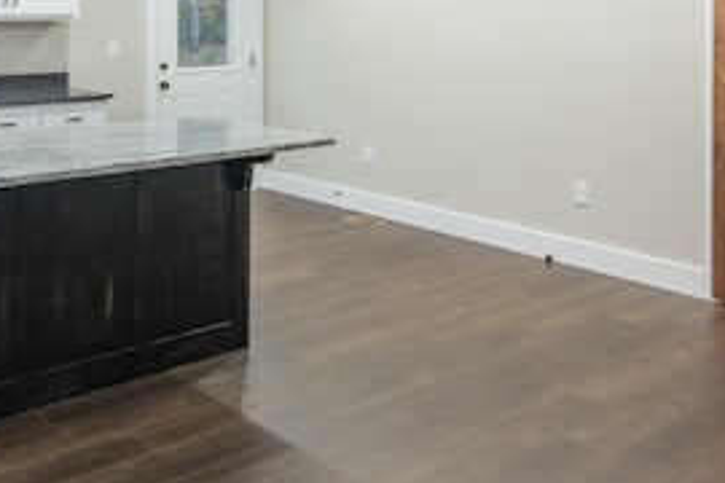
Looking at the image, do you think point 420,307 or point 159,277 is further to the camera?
point 420,307

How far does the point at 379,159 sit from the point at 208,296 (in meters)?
3.12

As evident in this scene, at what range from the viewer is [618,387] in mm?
4056

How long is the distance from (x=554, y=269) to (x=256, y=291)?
5.63ft

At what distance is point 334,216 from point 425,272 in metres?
1.53

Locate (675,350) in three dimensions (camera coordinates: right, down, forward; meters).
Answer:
(1.29, 0.45, 4.54)

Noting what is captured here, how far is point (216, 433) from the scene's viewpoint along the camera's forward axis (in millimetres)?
3415

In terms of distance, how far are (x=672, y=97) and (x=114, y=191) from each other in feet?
10.1

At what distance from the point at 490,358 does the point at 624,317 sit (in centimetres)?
95

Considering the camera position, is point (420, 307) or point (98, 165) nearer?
point (98, 165)

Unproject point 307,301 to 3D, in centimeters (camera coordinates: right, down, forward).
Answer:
(-28, 29, 498)

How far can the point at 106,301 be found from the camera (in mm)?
3703

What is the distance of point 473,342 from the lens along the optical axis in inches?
178

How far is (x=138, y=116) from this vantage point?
23.3ft

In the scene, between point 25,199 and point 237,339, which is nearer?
point 25,199

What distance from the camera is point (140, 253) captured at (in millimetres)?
3801

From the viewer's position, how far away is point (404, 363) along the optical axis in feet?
13.8

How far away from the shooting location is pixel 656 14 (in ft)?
17.6

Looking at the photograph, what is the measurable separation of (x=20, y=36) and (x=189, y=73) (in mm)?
1501

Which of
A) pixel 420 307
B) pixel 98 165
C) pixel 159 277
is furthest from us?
pixel 420 307

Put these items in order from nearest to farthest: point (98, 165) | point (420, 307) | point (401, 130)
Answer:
point (98, 165) < point (420, 307) < point (401, 130)

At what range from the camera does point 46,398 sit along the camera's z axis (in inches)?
140

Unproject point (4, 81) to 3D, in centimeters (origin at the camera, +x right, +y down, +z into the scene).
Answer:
(-225, -100, 606)
